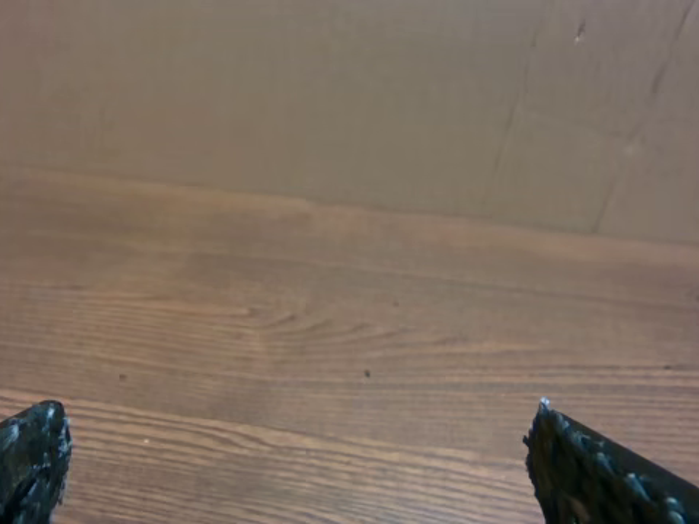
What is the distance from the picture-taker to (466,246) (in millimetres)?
559

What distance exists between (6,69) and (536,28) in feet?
2.092

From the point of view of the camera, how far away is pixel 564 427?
0.289 ft

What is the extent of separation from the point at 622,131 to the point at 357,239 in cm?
33.8

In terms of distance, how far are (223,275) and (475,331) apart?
234mm

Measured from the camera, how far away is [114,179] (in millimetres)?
613

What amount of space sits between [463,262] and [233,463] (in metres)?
0.335

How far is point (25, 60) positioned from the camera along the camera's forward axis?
1.814 ft

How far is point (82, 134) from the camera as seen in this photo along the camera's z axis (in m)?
0.596

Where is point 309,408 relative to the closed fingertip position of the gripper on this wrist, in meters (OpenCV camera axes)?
(-0.018, 0.064, 0.222)

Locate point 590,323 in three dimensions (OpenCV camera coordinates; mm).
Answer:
(219, 57, 451)

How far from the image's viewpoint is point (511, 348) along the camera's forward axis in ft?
1.320

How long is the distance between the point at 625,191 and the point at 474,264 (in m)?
0.243

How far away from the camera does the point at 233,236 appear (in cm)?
51.3

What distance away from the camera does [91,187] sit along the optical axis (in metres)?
0.581

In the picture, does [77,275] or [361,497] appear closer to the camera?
[361,497]

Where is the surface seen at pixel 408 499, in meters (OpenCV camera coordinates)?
(0.033, 0.134, 0.269)

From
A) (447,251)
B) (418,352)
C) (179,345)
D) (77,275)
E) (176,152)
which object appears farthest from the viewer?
(176,152)

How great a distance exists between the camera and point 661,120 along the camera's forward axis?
57.4cm

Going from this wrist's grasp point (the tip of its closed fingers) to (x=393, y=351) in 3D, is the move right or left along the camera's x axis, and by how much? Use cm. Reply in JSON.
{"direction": "right", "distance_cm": 4.4}

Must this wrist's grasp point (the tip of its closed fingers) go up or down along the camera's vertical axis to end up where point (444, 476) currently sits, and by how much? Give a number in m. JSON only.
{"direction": "down", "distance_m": 0.094}

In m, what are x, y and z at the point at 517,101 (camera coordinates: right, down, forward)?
(0.194, -0.187, 0.567)

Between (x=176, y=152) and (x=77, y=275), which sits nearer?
(x=77, y=275)

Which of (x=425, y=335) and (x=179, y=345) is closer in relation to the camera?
(x=179, y=345)

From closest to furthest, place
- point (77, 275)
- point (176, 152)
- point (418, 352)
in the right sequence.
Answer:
point (418, 352) < point (77, 275) < point (176, 152)

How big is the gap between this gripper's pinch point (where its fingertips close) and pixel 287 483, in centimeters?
19.7

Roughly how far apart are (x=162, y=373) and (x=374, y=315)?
18.4cm
